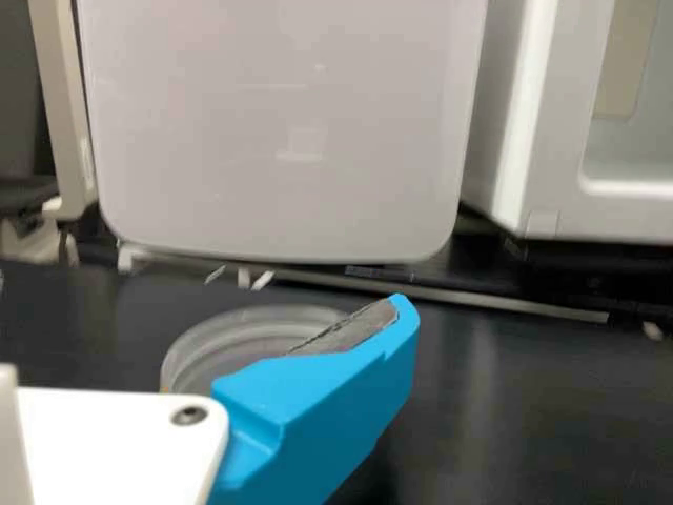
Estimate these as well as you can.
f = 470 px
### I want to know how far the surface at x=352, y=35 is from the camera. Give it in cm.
32.0 cm

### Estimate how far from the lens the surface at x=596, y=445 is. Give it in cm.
19.6 cm

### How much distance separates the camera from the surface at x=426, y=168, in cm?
34.1 cm

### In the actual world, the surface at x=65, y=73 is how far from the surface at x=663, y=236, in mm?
466 mm

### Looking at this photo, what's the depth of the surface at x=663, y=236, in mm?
322 mm

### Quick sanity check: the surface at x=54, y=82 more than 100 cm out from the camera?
no

